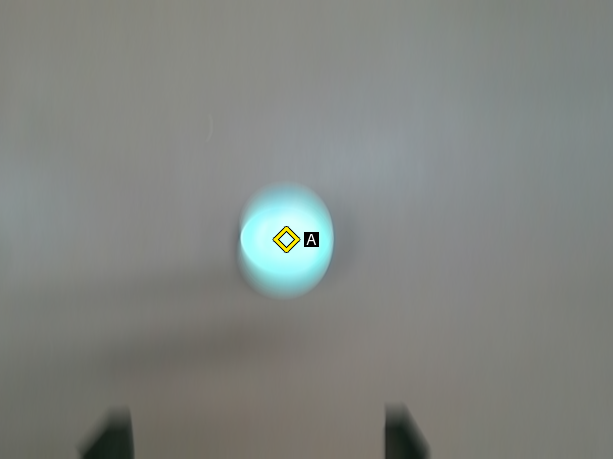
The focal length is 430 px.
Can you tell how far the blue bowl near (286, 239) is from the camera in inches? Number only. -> 23.3
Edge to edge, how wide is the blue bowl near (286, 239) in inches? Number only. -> 4.9
